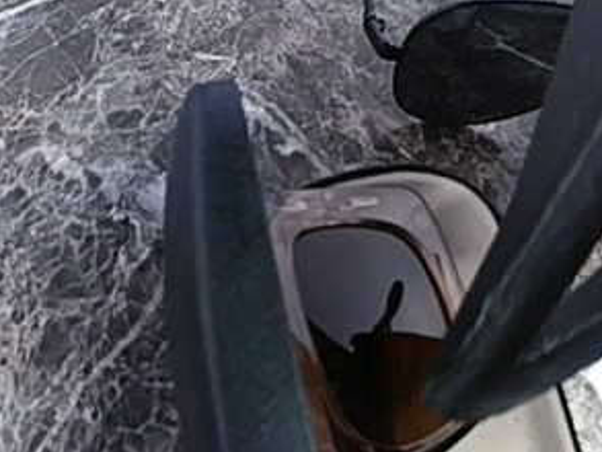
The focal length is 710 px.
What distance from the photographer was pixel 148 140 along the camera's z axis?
19.5cm

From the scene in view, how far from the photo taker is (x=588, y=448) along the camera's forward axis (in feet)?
0.547

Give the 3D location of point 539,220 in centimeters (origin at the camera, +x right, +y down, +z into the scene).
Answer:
(3.3, -0.1, 9.3)

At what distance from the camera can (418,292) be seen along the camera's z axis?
0.493 ft

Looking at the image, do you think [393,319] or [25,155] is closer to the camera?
[393,319]

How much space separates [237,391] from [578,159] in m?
0.053

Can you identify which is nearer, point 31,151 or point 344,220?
point 344,220

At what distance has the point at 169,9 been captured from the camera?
220 mm

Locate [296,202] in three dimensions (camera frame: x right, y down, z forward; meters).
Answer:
(-0.001, -0.005, 0.159)

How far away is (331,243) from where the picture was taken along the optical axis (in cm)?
15.4

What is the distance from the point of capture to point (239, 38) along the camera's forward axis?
21.8 centimetres

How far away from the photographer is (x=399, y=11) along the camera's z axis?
0.234 m

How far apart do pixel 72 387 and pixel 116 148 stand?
0.224 ft

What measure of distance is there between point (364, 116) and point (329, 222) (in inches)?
2.46

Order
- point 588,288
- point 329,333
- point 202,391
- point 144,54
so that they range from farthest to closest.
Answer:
point 144,54 → point 329,333 → point 588,288 → point 202,391

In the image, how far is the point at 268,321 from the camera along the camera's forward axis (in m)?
0.090

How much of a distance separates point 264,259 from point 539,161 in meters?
0.040

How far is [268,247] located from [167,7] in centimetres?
15.2

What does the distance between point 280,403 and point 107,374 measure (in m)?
0.087

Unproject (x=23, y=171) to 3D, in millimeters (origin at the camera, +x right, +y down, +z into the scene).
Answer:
(-76, -16, 185)

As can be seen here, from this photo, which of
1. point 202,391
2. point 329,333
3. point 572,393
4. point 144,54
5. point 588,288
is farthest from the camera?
point 144,54

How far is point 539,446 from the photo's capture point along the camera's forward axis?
0.141 m

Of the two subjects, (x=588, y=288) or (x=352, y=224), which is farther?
(x=352, y=224)
